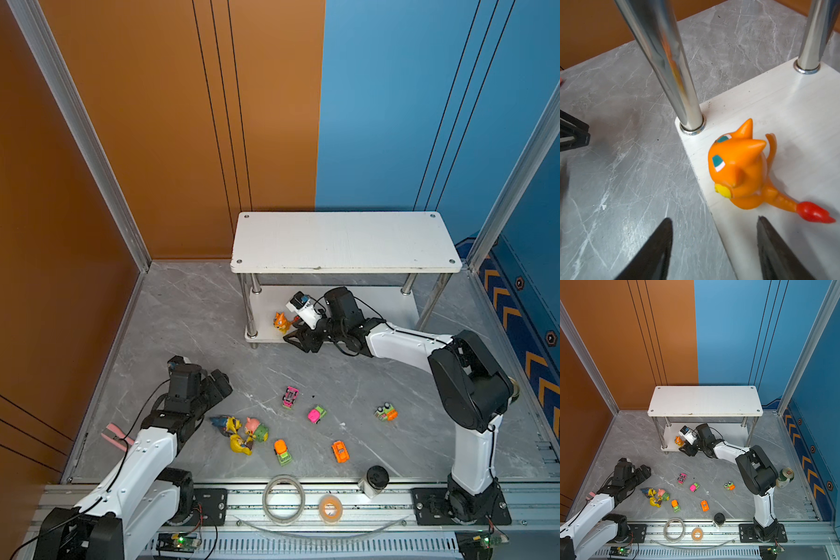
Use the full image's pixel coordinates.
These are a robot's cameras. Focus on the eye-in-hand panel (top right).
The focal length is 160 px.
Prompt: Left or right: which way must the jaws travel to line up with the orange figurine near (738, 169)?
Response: right

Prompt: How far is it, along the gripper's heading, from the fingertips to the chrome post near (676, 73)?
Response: That'd be 0.07 meters.

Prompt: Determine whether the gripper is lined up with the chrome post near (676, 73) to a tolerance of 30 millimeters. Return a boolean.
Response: false

